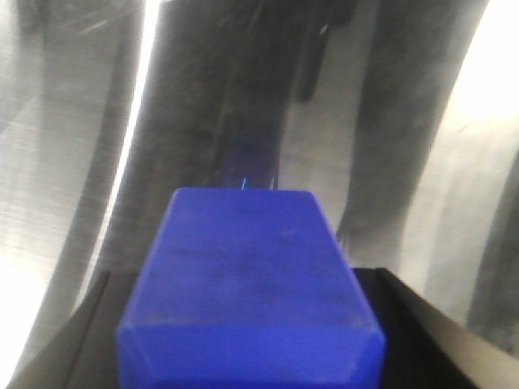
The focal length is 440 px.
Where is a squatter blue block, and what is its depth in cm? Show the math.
Pixel: (248, 315)
Opposite edges: (130, 299), (364, 299)
Size in the image = 364 − 130 = 234 px
True size ≈ 3.8 cm
Depth = focal length × true size ÷ size in the image = 440 × 3.8 ÷ 234 = 7.1 cm
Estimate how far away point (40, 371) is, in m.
0.074
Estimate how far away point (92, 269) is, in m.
0.233
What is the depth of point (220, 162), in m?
0.224
